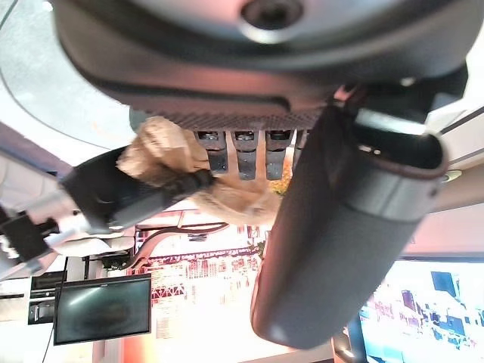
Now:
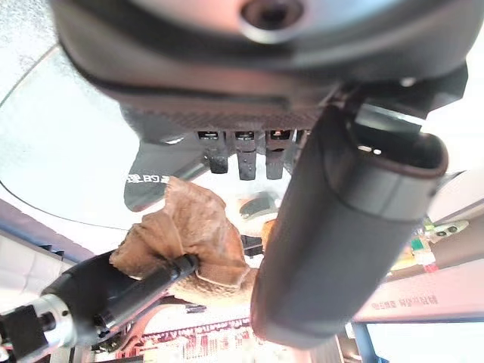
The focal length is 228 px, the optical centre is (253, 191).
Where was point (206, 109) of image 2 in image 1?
on the gripper
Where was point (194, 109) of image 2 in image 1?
on the gripper
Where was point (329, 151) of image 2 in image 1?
on the gripper
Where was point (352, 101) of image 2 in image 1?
on the gripper
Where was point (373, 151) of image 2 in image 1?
on the gripper
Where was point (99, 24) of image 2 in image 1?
on the gripper
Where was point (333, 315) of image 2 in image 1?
on the gripper
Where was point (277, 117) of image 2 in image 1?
on the gripper
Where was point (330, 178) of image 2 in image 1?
on the gripper
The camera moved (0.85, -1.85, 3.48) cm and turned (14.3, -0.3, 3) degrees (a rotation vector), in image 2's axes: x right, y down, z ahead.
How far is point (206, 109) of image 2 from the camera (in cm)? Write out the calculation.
Same point in image 1: it moves with the camera, so can't triangulate
Depth by eye: about 6.9 cm
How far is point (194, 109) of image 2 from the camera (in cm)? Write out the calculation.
Same point in image 1: it moves with the camera, so can't triangulate
Depth by eye: about 6.9 cm
